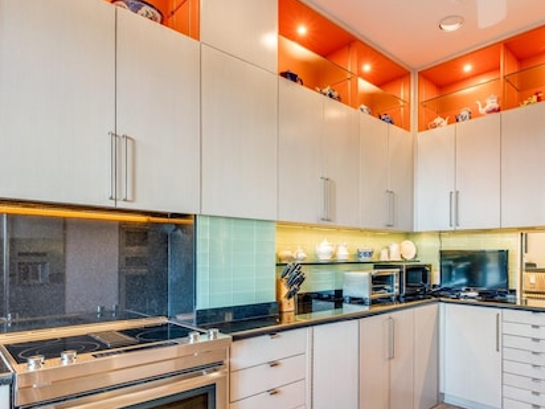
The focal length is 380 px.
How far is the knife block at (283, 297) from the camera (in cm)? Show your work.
Edge pixels: (280, 277), (284, 313)
Physical size ≈ 24.7 cm
Size in pixels = √((284 − 280)² + (313 − 277)²) = 36 px
Depth = focal length × physical size ÷ size in pixels = 380 × 24.7 ÷ 36 = 260.7 cm
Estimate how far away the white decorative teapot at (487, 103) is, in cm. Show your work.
Edge pixels: (477, 107), (498, 102)
Physical size ≈ 19.3 cm
Size in pixels = √((498 − 477)² + (107 − 102)²) = 22 px
Depth = focal length × physical size ÷ size in pixels = 380 × 19.3 ÷ 22 = 333.4 cm
